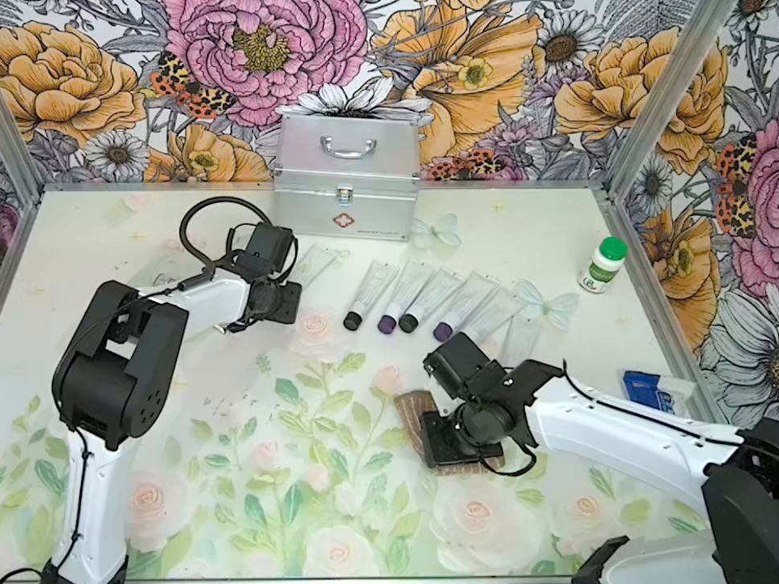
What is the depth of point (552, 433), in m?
0.596
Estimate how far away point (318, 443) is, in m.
0.901
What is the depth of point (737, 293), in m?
0.945
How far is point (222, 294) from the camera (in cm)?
71.0
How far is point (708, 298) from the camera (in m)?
1.008
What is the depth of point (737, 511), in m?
0.429
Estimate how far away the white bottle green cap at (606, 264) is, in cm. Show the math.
Real size ~ 10.7 cm
Edges: (589, 290), (622, 237)
Size in the image = sqrt((622 - 589)**2 + (290 - 237)**2) = 62 px
Focal length ~ 610 px
Distance = focal length * real size / size in the image = 610 * 10.7 / 62 = 105.3 cm
